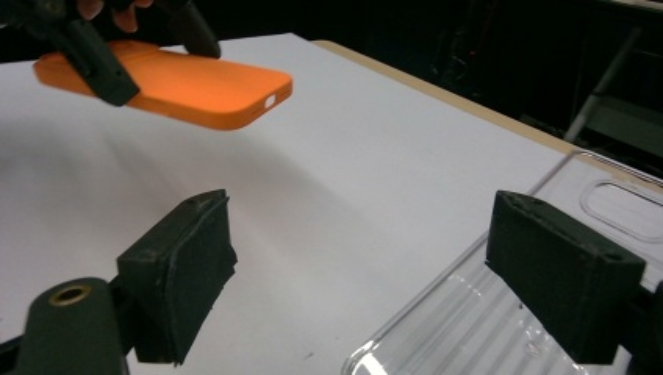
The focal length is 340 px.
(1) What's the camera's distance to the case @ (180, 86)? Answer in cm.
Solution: 19.2 centimetres, roughly.
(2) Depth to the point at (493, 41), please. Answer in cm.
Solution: 180.4 centimetres.
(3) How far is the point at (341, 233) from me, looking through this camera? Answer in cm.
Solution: Somewhere near 26.3 centimetres.
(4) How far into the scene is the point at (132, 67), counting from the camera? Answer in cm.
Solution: The point at (132, 67) sits about 21.1 centimetres away.
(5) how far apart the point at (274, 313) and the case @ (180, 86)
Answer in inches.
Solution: They're about 5.7 inches apart.
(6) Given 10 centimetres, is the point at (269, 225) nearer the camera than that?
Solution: No.
